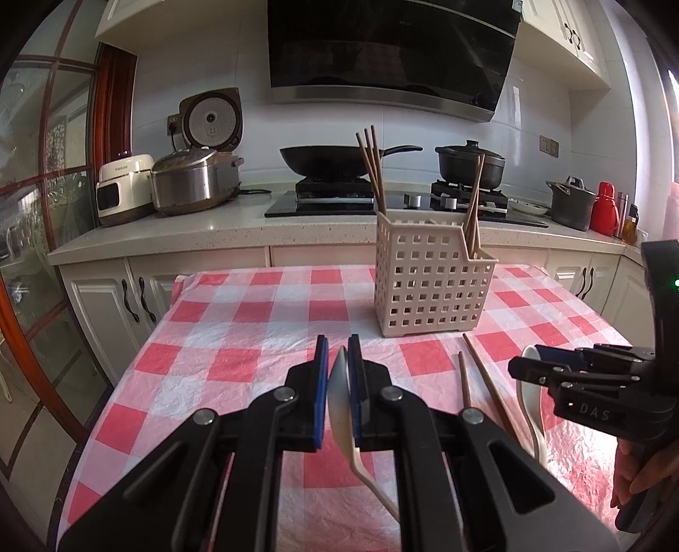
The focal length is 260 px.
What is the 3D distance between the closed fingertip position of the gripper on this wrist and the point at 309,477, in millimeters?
128

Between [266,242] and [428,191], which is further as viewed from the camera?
[428,191]

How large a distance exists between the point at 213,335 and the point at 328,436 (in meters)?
0.21

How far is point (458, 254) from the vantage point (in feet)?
0.92

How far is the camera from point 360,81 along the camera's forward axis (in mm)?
743

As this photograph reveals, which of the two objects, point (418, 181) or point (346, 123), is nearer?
point (346, 123)

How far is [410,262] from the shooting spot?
283mm

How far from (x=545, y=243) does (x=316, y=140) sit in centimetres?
88.9

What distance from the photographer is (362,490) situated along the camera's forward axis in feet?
0.50

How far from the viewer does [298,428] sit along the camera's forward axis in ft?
0.23

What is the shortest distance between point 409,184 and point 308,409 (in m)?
1.10

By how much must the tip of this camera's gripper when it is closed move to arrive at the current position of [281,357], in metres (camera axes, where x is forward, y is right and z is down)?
(0.162, -0.067, 0.056)

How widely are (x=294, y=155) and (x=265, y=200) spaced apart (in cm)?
20.0

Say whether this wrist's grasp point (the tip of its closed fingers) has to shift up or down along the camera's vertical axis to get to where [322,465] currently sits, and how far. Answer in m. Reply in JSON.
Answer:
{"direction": "down", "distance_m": 0.116}

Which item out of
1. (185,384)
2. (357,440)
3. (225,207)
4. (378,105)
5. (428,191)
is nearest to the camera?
(357,440)

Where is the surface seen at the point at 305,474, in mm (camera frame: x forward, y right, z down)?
(166, -26, 155)

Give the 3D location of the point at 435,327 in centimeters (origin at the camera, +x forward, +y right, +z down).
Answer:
(32.6, 12.8, 6.3)

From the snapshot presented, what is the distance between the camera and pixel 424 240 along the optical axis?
272 millimetres

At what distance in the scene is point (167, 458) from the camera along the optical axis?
0.158ft

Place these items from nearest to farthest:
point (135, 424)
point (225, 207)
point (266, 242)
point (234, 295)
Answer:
point (135, 424), point (234, 295), point (266, 242), point (225, 207)

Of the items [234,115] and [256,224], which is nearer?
[256,224]

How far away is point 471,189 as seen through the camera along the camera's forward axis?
714 millimetres

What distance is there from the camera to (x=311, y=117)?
0.90m

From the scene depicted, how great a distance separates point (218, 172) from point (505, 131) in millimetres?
1276

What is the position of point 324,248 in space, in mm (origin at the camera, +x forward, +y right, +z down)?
(521, -28, -62)

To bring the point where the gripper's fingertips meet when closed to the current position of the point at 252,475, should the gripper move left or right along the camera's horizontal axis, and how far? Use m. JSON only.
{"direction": "left", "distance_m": 0.020}

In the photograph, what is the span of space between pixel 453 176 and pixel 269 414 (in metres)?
0.85
